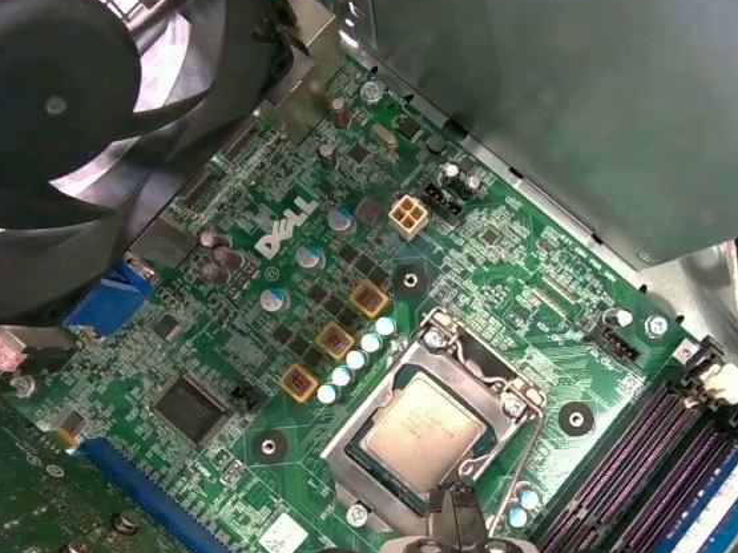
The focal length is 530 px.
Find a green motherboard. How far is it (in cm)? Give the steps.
Position in the image: (247, 330)
Edge pixels: (216, 536), (508, 185)
Span in the image = √((508 - 216)² + (536 - 185)²) = 457 px
True span ≈ 16.1 cm
Distance = focal length · true span / span in the image = 530 · 16.1 / 457 = 18.7 cm
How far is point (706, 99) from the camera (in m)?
0.108
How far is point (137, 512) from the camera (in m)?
0.166
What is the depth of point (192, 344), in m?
0.186
